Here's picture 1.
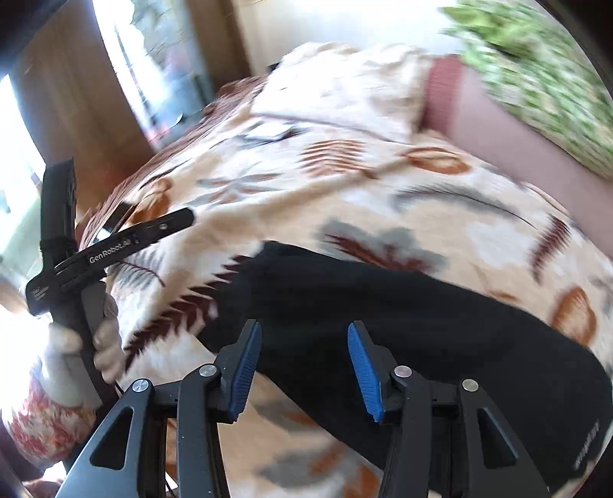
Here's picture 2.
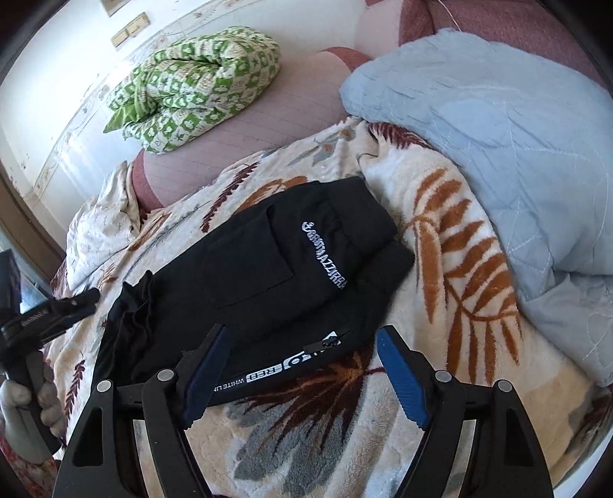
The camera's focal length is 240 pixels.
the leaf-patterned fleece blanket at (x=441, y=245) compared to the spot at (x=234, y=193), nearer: the leaf-patterned fleece blanket at (x=441, y=245)
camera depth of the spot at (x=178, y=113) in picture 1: 76 cm
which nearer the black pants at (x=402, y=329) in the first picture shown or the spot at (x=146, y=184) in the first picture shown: the black pants at (x=402, y=329) in the first picture shown
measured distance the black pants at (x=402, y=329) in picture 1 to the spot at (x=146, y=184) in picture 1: 54 cm
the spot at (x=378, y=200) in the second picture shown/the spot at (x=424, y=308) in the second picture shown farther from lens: the spot at (x=378, y=200) in the second picture shown
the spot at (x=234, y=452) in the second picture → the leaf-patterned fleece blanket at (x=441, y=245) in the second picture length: 21 cm
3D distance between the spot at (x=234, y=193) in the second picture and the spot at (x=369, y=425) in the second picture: 42 cm
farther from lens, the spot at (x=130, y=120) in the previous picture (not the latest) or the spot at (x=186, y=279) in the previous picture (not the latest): the spot at (x=130, y=120) in the previous picture (not the latest)
